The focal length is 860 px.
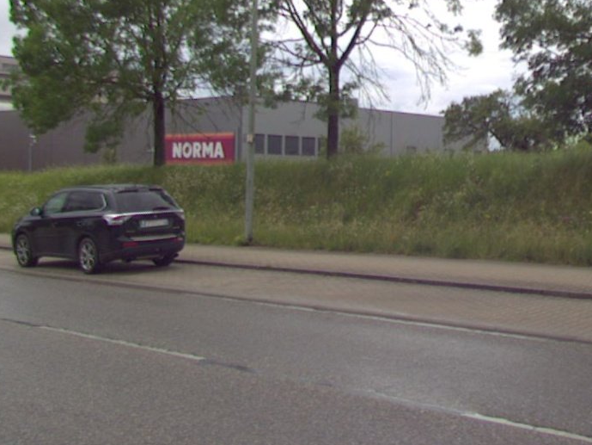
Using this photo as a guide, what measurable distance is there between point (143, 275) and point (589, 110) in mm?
10208

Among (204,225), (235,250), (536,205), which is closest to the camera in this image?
(536,205)

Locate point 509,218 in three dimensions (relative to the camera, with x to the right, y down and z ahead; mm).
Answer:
(4800, -84, 18794)

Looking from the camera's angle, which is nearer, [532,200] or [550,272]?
[550,272]

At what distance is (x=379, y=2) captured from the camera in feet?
76.3

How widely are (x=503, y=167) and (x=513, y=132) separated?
38689 millimetres

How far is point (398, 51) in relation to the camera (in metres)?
27.5

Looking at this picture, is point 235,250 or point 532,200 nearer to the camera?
point 532,200

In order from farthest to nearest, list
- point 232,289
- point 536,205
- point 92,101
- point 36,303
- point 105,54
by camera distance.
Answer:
point 105,54 > point 92,101 > point 536,205 > point 232,289 > point 36,303

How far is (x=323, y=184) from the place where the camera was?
25.9m

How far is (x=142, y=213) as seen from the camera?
16770 mm

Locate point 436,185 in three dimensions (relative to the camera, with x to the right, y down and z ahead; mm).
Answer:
(3595, -906, 21612)

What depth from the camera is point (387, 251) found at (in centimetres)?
1814

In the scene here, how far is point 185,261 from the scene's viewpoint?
61.0 ft

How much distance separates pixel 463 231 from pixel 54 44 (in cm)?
1854

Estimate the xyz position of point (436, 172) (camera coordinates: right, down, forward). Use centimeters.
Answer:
(366, -124, 2188)

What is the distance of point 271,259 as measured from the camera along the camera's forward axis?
18.2 meters

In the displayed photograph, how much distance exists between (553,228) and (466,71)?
1162cm

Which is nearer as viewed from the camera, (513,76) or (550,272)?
(550,272)

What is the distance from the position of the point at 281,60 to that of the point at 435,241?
10.1 meters

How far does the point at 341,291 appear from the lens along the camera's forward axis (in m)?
13.4

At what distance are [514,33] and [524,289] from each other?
28.2ft

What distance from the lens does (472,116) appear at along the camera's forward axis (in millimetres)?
63892
